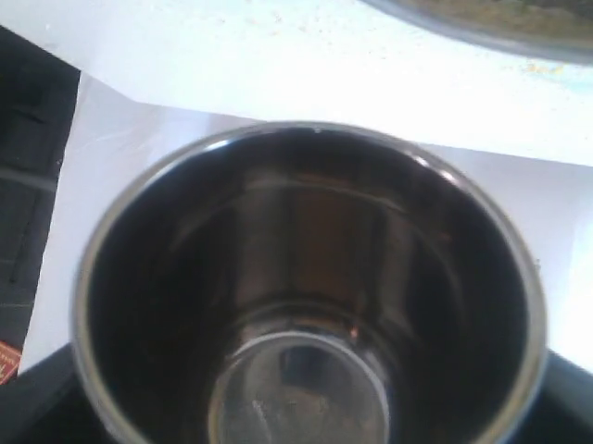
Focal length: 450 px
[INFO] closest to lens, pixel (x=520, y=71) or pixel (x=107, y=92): pixel (x=520, y=71)
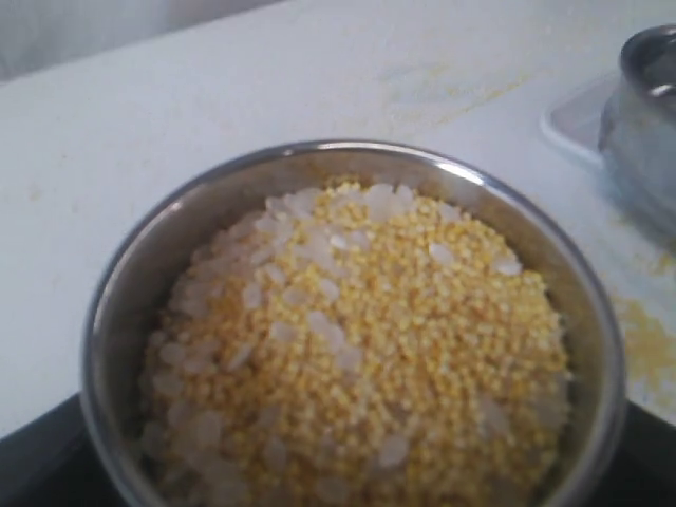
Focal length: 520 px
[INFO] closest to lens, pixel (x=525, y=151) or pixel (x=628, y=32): pixel (x=525, y=151)
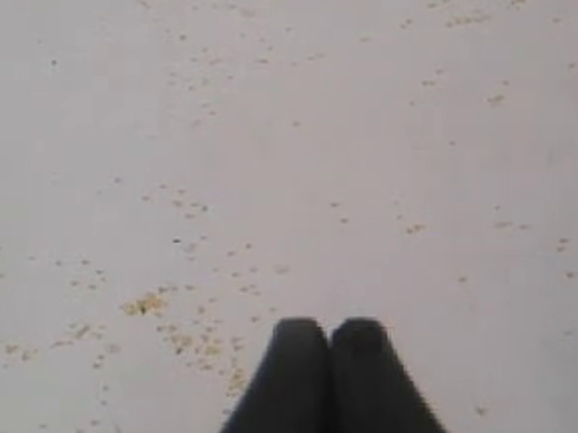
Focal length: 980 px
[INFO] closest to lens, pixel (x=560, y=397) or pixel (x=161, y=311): pixel (x=560, y=397)
